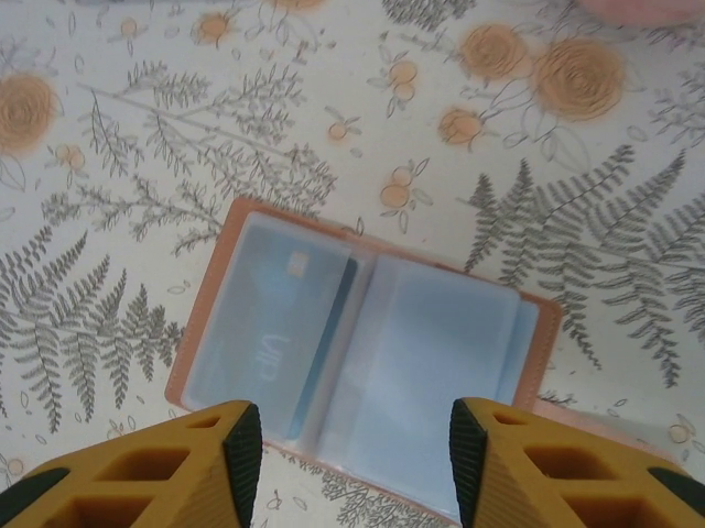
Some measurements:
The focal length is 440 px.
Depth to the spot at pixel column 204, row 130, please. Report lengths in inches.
Estimated at 8.7 in.
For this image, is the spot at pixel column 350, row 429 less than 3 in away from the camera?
Nope
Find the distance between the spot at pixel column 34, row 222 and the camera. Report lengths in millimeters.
Approximately 231 mm.
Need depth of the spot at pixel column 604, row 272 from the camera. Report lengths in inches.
7.4 in or so.
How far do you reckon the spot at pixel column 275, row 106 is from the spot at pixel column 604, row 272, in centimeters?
Close to 17.3 cm.
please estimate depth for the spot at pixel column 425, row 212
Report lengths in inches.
Maybe 7.9 in.
